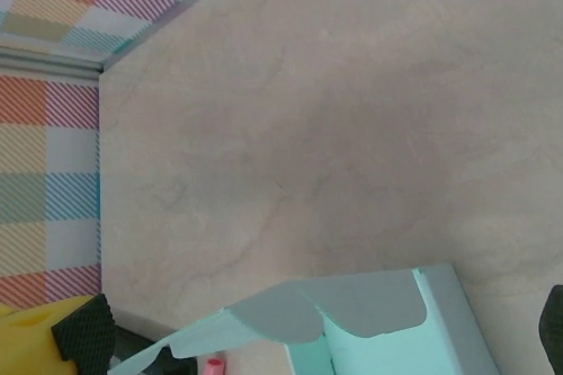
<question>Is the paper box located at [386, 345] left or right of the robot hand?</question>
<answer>Right</answer>
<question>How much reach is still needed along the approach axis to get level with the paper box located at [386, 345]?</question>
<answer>About 17.1 cm</answer>
